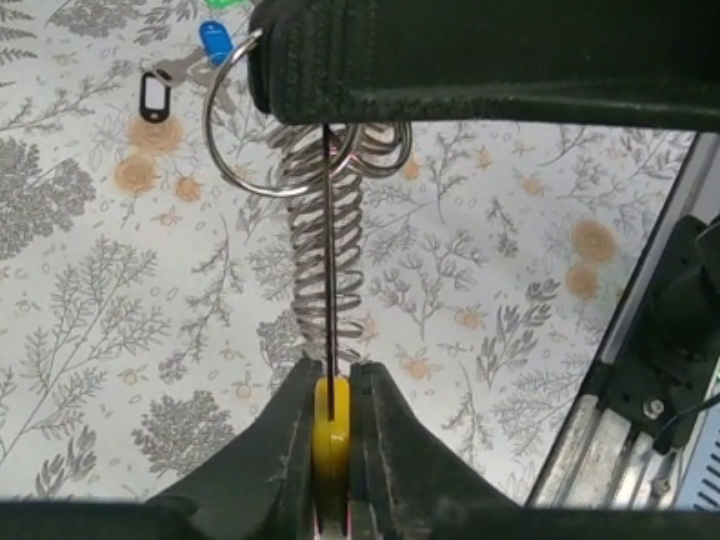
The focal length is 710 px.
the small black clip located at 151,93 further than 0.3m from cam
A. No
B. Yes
B. Yes
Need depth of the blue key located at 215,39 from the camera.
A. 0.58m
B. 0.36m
A. 0.58m
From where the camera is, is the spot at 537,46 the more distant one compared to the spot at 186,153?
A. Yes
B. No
B. No
